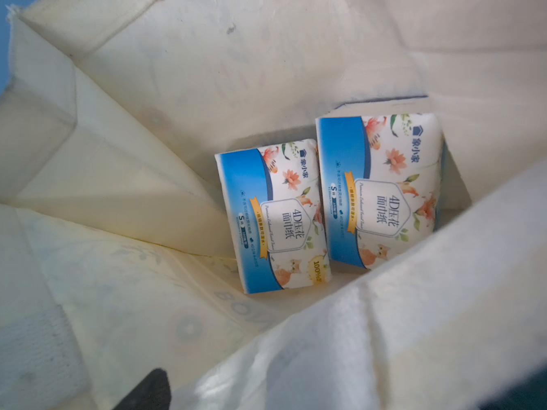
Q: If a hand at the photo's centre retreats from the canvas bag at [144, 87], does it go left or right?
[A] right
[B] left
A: A
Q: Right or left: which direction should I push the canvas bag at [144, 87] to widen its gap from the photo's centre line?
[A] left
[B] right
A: A
